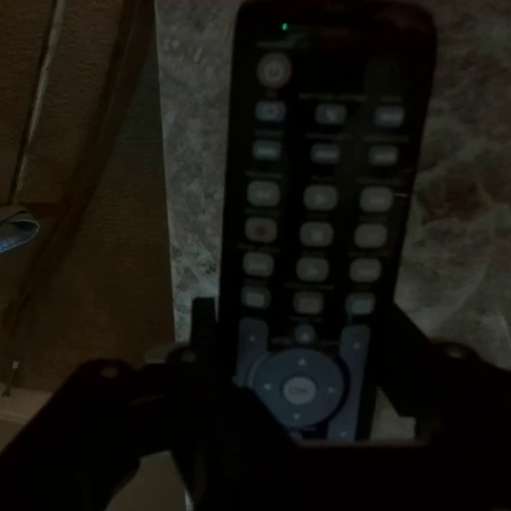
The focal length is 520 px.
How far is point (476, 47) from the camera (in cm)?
16.7
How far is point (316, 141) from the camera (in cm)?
12.6
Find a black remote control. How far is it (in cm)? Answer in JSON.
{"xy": [332, 57], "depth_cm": 12.0}
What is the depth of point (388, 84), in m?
0.120
